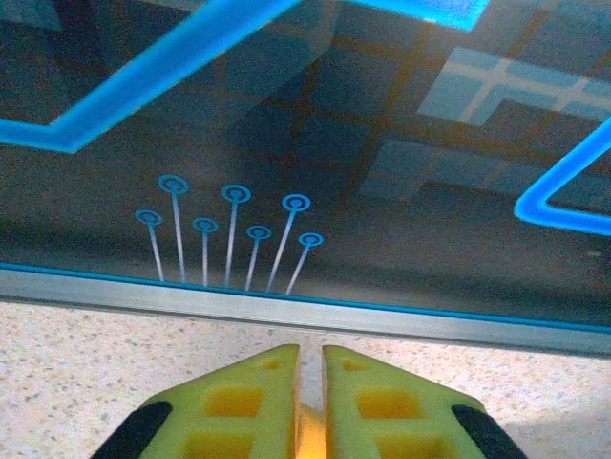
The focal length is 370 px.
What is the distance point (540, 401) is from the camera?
0.329 m

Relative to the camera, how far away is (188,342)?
0.953ft

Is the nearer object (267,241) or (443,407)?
(443,407)

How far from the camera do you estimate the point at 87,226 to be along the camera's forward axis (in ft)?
0.841

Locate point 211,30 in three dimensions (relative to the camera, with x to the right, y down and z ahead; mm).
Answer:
(-35, -75, 139)

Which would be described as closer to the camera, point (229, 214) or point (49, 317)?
point (229, 214)

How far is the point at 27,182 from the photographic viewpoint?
21.8 cm

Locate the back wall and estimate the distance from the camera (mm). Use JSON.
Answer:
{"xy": [315, 124], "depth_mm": 176}

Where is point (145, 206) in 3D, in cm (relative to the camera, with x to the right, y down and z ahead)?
(-10.2, -1.5, 23.5)

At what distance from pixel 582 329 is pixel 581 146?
0.293 metres

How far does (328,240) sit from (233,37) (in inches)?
6.11

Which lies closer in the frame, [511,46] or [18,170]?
[511,46]

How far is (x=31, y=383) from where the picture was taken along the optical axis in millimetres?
255

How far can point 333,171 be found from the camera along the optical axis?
0.671ft

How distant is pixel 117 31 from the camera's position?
0.459 ft

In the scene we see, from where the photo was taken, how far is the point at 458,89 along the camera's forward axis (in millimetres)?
158

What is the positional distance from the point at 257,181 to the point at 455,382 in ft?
0.820

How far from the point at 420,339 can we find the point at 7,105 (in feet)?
1.094
